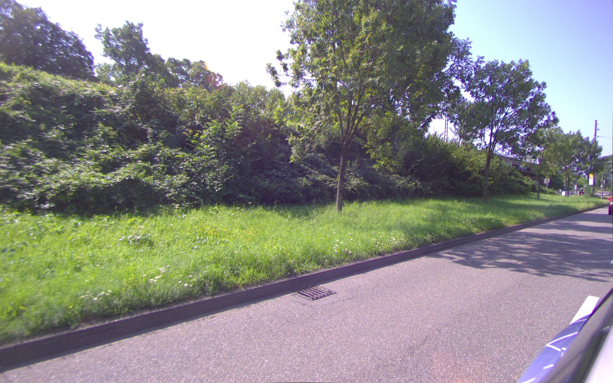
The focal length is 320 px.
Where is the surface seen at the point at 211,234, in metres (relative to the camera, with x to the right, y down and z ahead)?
(-1.96, 0.96, 6.84)

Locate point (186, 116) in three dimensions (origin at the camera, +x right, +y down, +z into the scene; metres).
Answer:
(-5.92, -3.56, 16.28)

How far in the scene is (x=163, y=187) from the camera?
389 inches

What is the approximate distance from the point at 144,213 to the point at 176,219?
1.14 m

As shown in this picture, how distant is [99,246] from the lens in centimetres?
574

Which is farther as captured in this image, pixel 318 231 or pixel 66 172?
pixel 66 172

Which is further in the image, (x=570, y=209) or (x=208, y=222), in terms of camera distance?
(x=570, y=209)

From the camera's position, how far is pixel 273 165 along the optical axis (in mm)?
15524

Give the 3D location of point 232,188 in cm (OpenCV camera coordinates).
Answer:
(-253, 4, 1152)

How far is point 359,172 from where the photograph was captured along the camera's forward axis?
1801 cm

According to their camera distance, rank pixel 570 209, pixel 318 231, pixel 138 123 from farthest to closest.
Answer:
pixel 570 209 → pixel 138 123 → pixel 318 231

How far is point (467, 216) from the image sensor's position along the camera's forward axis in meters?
11.9

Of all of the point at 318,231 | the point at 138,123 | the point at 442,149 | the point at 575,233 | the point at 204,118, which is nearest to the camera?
the point at 318,231

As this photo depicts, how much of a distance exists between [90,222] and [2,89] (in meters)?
8.44

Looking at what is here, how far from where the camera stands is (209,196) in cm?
1083

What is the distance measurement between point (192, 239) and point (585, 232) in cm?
1261

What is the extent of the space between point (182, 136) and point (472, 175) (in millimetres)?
22447

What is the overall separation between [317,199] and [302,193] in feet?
4.20

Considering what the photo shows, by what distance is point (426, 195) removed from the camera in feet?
67.9

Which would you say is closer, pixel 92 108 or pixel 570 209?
pixel 92 108

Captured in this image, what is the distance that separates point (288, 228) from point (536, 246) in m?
6.41

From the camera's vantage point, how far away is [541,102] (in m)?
19.1

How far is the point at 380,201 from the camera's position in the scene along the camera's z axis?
1587 cm
